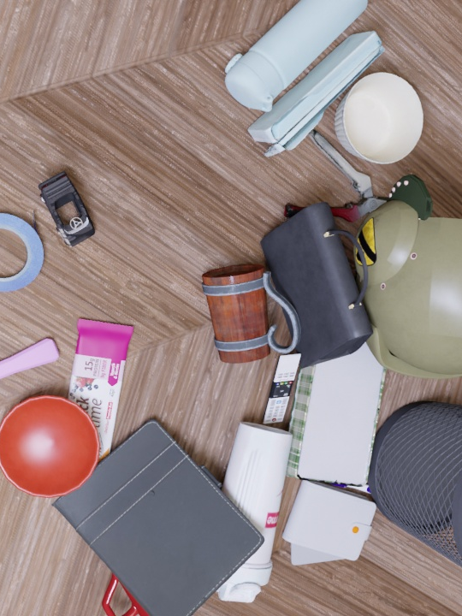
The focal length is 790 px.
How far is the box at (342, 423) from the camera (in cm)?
105.8
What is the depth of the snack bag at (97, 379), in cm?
97.1
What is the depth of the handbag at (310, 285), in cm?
93.6
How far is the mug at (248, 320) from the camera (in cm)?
98.4
